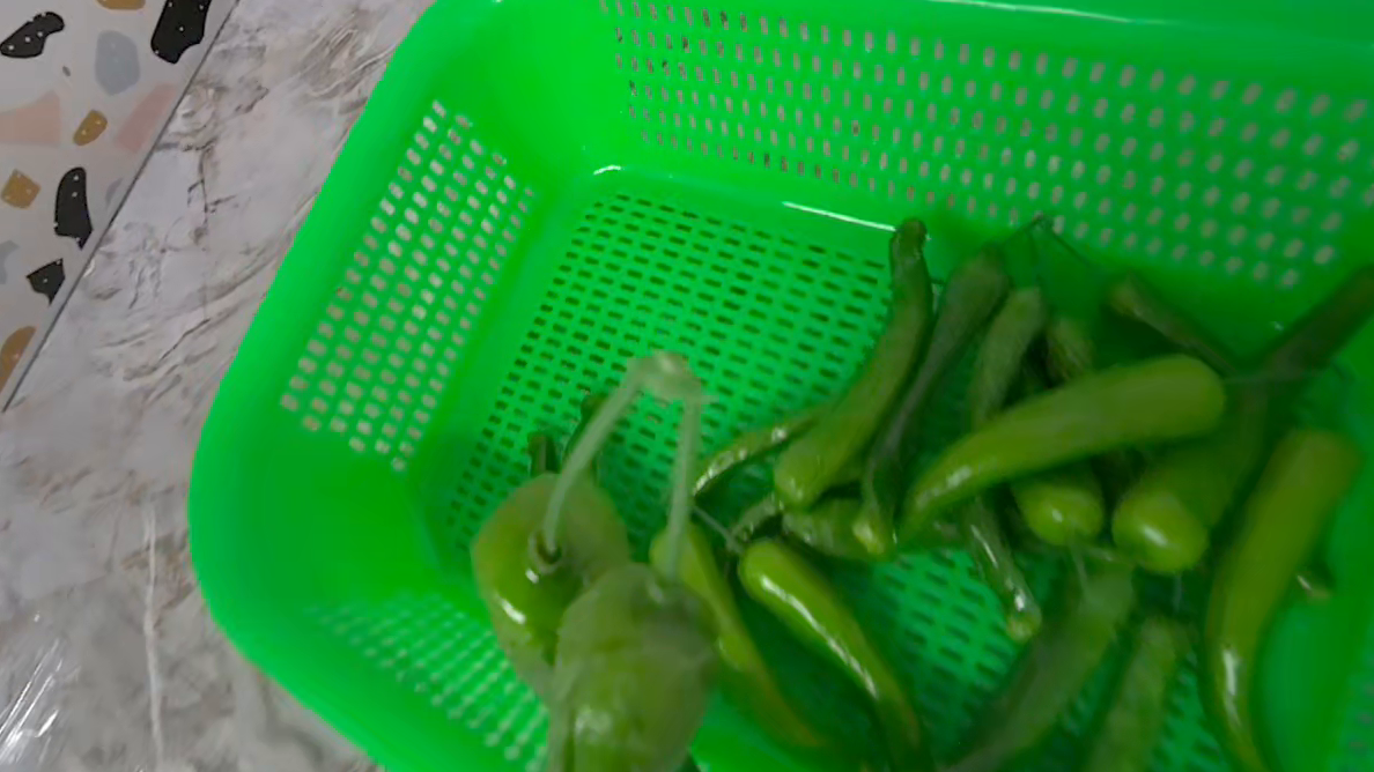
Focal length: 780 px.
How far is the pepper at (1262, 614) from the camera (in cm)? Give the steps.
True size: about 8.7 cm
Opposite edges: (1227, 755), (1310, 429)
Apparent size = sqrt((1310 - 1227)^2 + (755 - 429)^2) = 336 px
Distance from the camera = focal length * true size / apparent size = 780 * 8.7 / 336 = 20.2 cm
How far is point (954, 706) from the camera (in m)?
0.253
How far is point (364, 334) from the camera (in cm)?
30.7
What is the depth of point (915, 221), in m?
0.273
